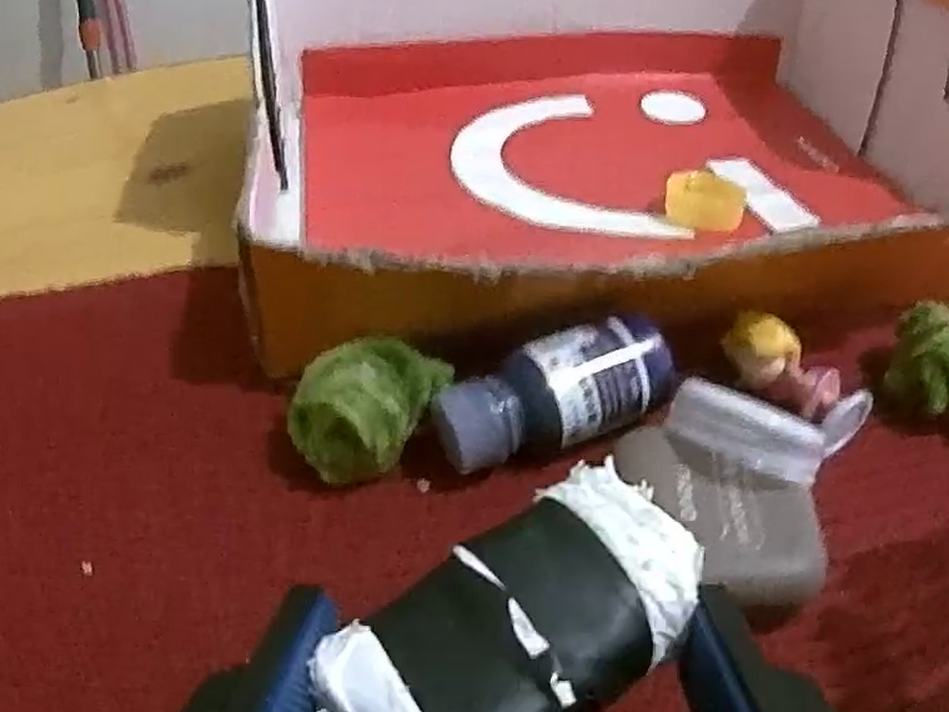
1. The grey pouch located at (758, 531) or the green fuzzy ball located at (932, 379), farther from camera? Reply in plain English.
I think the green fuzzy ball.
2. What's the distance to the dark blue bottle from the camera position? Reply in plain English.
18.0 cm.
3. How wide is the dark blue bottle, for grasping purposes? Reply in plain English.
Just about 2.7 cm.
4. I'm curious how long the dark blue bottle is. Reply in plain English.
I'd say 6.2 cm.
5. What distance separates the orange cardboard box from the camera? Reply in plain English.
It's 35.8 cm away.
